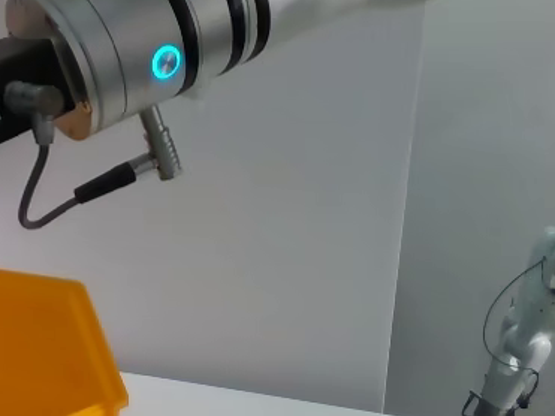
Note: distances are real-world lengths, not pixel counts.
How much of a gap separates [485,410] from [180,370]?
1.230 m

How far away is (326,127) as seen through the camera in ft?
2.611

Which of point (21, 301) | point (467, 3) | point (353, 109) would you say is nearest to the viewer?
point (21, 301)

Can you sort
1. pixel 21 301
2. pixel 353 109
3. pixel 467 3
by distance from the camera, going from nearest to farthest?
1. pixel 21 301
2. pixel 353 109
3. pixel 467 3

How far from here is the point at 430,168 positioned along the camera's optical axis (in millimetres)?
2553

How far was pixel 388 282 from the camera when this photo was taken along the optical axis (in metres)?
0.799

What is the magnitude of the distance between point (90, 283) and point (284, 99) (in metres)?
0.243

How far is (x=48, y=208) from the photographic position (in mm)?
830

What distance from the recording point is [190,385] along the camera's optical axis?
2.532ft

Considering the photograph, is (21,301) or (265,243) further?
(265,243)

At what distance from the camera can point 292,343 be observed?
80.5cm

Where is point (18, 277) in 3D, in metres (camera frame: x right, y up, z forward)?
(-0.144, -0.039, 0.497)

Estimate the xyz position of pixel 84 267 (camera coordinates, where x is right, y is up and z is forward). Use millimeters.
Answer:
(-177, -54, 826)

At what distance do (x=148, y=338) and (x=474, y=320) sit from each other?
73.60 inches

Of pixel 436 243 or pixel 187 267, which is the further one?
pixel 436 243

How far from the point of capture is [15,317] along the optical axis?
0.495 meters

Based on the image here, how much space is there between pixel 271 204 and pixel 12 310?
13.50 inches

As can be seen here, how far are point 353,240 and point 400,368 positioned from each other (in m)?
1.855

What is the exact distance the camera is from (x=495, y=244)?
8.369 ft

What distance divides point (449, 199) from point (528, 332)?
0.762m

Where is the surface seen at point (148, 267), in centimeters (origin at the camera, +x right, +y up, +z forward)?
(-11.6, -5.3, 81.7)

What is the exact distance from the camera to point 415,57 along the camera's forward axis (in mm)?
791

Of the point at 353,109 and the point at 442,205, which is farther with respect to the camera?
the point at 442,205
